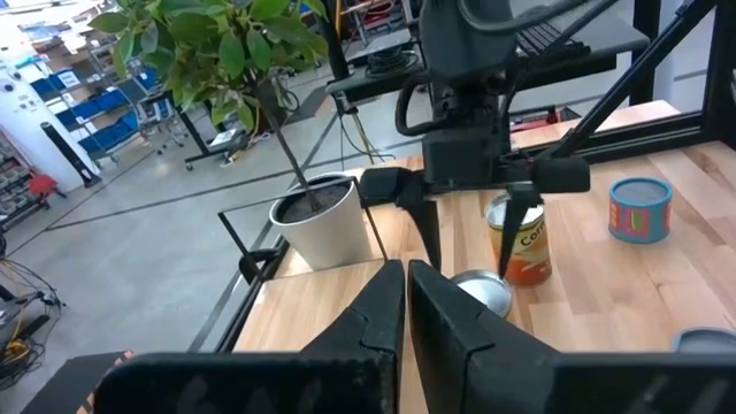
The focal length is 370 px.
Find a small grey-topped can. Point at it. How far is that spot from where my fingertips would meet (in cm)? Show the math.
Where the fingertips would meet: pixel (405, 275), depth: about 11.0 cm
Small grey-topped can: pixel (478, 282), depth: about 36.8 cm
Forward = object depth - fingertip depth = 36.8 - 11.0 = 25.8 cm
Right of the fingertips: about 9.7 cm
Down from the fingertips: about 5.2 cm
Distance = sqrt(forward^2 + right^2 + down^2) = sqrt(25.8^2 + 9.7^2 + 5.2^2) = 28.0 cm
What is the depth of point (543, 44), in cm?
95.0
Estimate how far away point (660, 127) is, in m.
0.625
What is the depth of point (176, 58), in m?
0.377
